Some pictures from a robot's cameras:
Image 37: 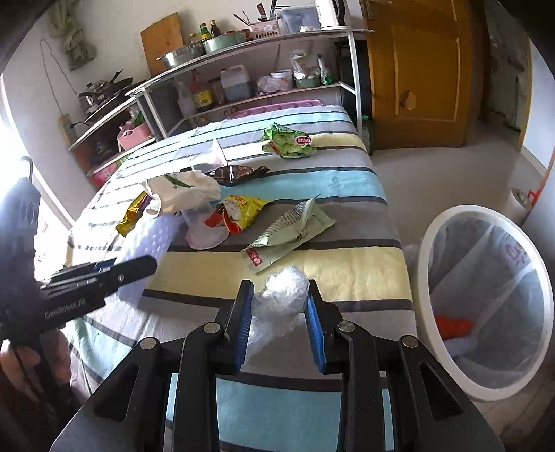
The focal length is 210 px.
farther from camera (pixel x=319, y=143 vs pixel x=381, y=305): pixel x=319, y=143
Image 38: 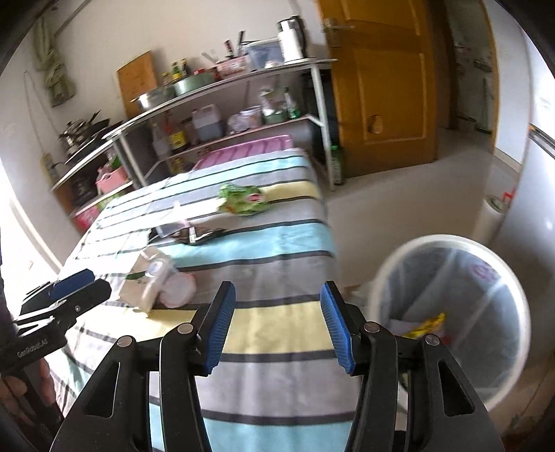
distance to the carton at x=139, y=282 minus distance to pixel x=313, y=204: -0.07m
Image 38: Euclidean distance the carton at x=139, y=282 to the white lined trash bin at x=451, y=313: 0.46m
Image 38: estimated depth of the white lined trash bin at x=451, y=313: 0.25m
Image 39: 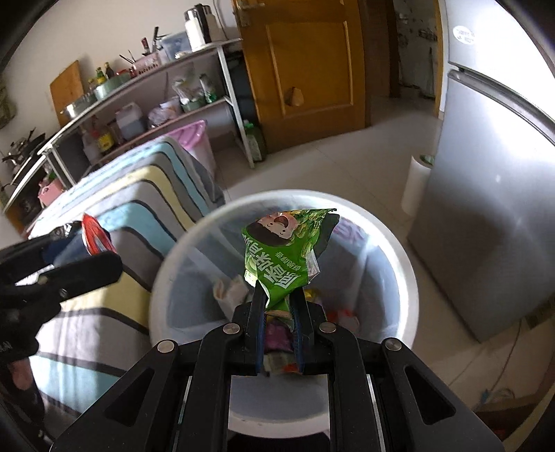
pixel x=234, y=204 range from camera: 0.24m
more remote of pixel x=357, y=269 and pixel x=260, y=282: pixel x=357, y=269
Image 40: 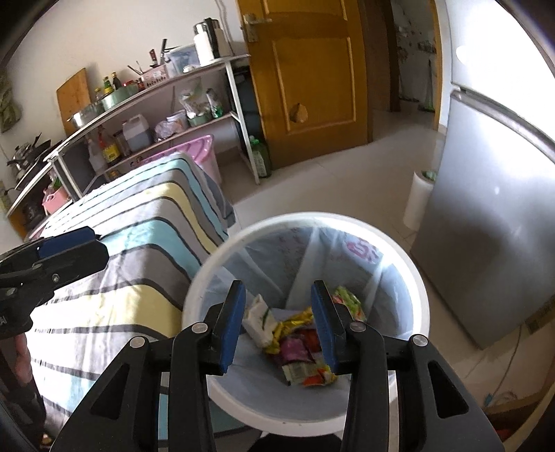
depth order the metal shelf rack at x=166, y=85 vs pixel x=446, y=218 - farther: the metal shelf rack at x=166, y=85
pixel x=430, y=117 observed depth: 1.95m
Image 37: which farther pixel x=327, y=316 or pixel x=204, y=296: pixel x=204, y=296
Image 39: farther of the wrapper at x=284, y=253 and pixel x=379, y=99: pixel x=379, y=99
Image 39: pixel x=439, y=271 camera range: 0.52m
